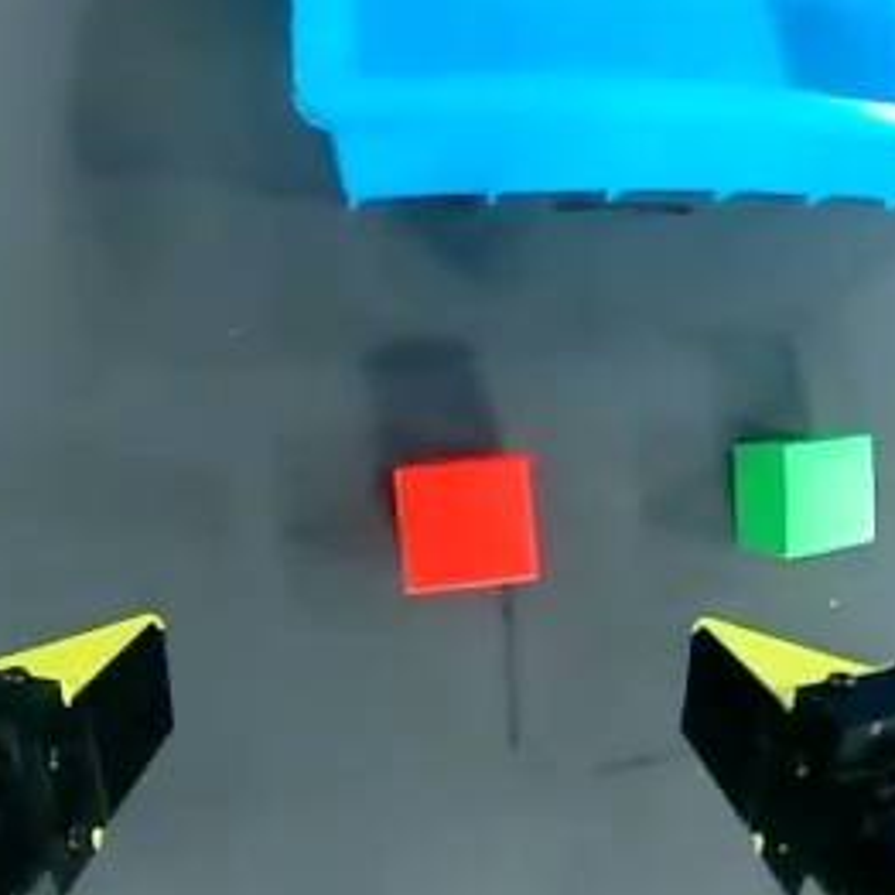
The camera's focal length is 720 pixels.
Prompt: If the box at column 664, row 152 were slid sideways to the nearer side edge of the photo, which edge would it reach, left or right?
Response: right

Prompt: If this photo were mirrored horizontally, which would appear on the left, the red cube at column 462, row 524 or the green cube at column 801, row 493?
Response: the green cube

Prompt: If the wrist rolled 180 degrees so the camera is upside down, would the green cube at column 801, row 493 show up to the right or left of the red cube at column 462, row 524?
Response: left

